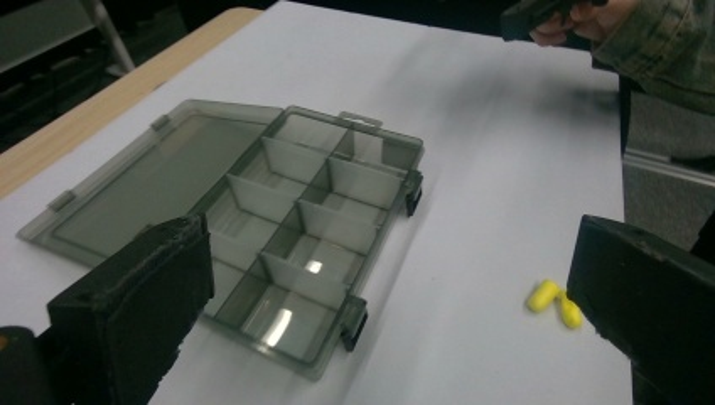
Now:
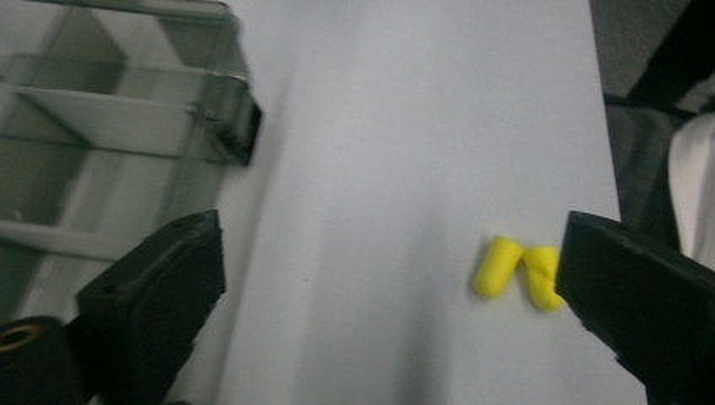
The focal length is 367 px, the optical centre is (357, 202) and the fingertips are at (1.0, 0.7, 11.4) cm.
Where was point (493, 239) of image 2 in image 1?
[542, 281]
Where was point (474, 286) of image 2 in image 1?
[528, 304]
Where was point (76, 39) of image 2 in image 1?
[344, 144]
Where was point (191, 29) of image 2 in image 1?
[398, 148]
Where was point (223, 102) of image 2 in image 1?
[413, 180]
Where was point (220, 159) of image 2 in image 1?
[398, 209]
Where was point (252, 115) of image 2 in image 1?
[419, 192]
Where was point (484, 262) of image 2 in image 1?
[535, 292]
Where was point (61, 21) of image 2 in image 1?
[344, 135]
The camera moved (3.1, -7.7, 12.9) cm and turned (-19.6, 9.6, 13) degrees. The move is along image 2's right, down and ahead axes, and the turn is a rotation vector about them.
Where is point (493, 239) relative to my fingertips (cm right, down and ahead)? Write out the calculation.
Same point in image 1: (542, 281)
Lens distortion: small
Without the rotation = (542, 281) rotated by (19.6, -9.6, -13) degrees = (469, 119)
Shift in y = 119 − 239 = -120 px
Pixels from centre = 119 − 202 = -83 px
Depth = (focal length × move down − pixels from centre × move ahead) ÷ shift = (367 × (-7.7) − (-83) × 12.9) ÷ (-120) = (-2825.9 − (-1070.7)) ÷ (-120) = -1755.2 ÷ (-120) = 14.6 cm
Right of the camera = (x − centre x) × depth ÷ focal length = (493 − 357) × 14.6 ÷ 367 = 5.4 cm
Down from the camera = (y − centre y) × depth ÷ focal length = (239 − 202) × 14.6 ÷ 367 = 1.5 cm
Offset = (right, down, depth) − fingertips = (5.4, 1.5, 14.6) − (1.0, 0.7, 11.4) = (4.4, 0.8, 3.2) cm
Between the fingers? no
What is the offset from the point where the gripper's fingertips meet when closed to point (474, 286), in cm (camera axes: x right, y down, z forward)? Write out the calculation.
Same point in image 1: (528, 304)
Lens distortion: small
Without the rotation = (528, 304) rotated by (19.6, -9.6, -13) degrees = (459, 143)
Shift in y = 143 − 286 = -143 px
Pixels from centre = 143 − 202 = -59 px
Depth = (focal length × move down − pixels from centre × move ahead) ÷ shift = (367 × (-7.7) − (-59) × 12.9) ÷ (-143) = (-2825.9 − (-761.1)) ÷ (-143) = -2064.8 ÷ (-143) = 14.4 cm
Right of the camera = (x − centre x) × depth ÷ focal length = (474 − 357) × 14.4 ÷ 367 = 4.6 cm
Down from the camera = (y − centre y) × depth ÷ focal length = (286 − 202) × 14.4 ÷ 367 = 3.3 cm
Offset = (right, down, depth) − fingertips = (4.6, 3.3, 14.4) − (1.0, 0.7, 11.4) = (3.6, 2.6, 3.0) cm
Between the fingers? no
